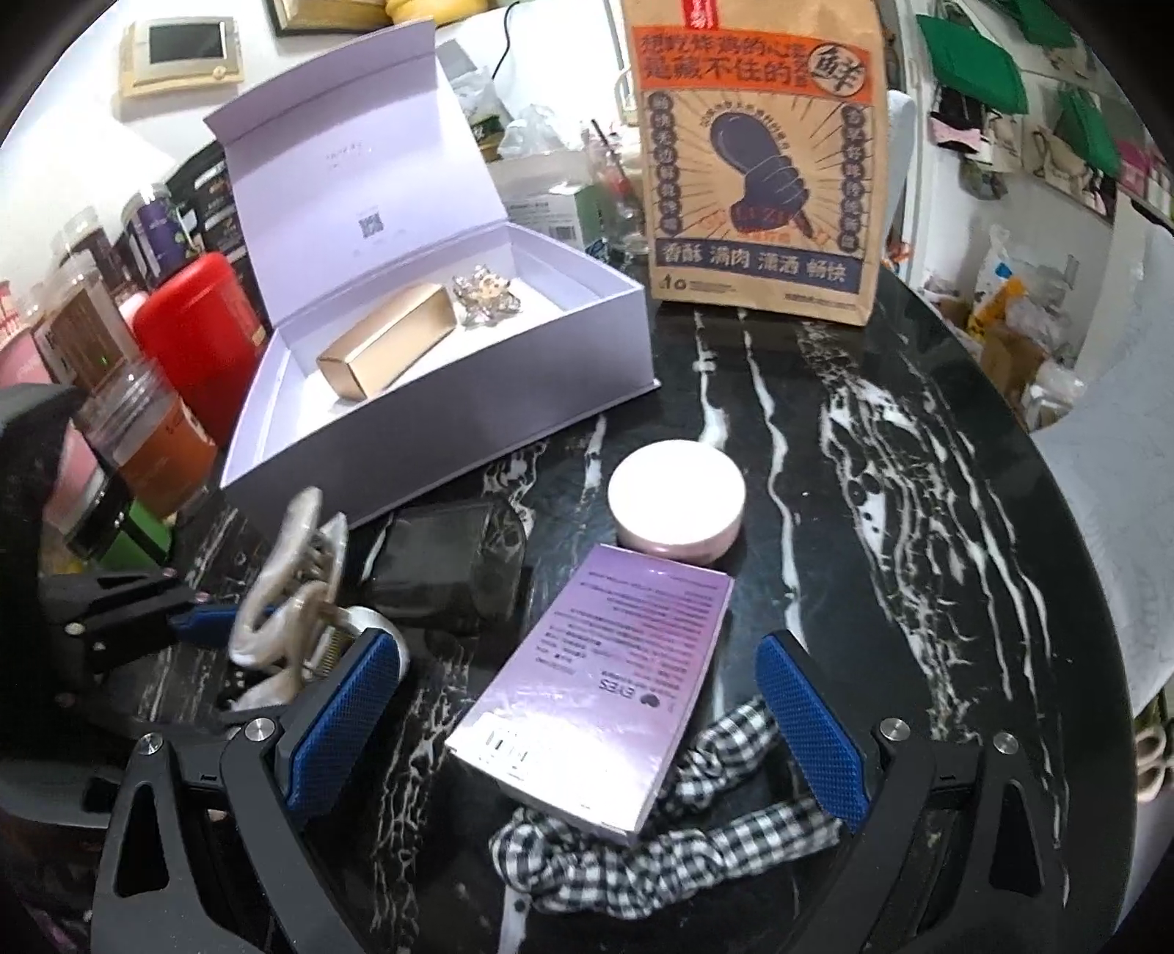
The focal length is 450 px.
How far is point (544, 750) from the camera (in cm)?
9.4
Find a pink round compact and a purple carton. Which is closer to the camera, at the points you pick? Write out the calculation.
Pink round compact: pixel (675, 499), depth ~ 15.7 cm
Purple carton: pixel (609, 675), depth ~ 11.2 cm
Comparison: 11.2 < 15.7
Closer: purple carton
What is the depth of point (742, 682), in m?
0.130
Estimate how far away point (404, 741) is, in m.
0.135
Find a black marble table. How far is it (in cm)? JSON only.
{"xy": [917, 514], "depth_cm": 15.2}
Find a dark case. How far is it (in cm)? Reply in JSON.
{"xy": [447, 572], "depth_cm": 13.6}
